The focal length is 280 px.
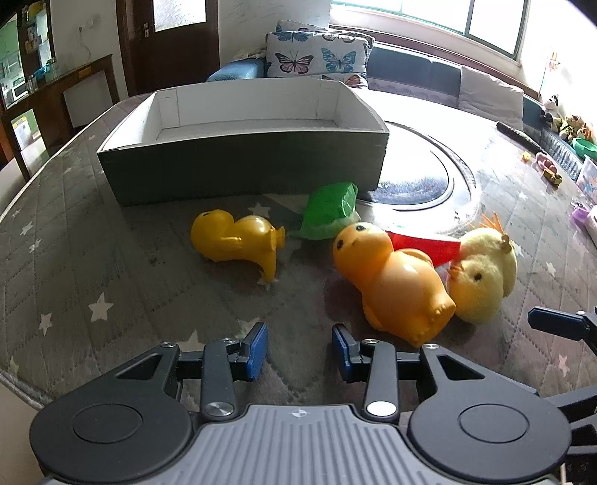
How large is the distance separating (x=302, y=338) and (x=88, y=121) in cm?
297.9

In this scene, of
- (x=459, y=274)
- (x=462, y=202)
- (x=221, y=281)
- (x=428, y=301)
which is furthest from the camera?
(x=462, y=202)

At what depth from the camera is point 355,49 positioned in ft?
4.129

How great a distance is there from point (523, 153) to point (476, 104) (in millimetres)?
1513

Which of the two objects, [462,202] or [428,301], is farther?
[462,202]

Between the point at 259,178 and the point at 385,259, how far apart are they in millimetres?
145

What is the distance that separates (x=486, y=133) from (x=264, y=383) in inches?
26.50

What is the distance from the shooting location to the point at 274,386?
15.5 cm

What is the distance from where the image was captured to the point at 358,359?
0.341 feet

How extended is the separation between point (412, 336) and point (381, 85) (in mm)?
1941

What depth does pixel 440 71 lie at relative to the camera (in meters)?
1.422

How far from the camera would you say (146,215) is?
243mm

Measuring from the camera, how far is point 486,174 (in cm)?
34.3

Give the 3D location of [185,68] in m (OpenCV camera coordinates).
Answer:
(-0.946, -1.594, 1.717)

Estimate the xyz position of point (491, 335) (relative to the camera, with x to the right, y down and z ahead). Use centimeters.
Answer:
(15.3, 5.8, 17.9)

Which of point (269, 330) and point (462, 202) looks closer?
point (269, 330)

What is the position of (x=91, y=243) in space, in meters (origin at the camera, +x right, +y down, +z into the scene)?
(-0.207, -0.018, 0.217)

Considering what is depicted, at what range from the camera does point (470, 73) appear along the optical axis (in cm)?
134.4

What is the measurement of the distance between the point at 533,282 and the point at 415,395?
0.643 ft

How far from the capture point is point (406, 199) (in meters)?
0.285

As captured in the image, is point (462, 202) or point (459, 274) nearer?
point (459, 274)

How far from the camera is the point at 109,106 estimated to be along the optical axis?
69.05 inches

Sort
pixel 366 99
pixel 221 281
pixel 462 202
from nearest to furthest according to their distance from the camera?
pixel 221 281 → pixel 462 202 → pixel 366 99
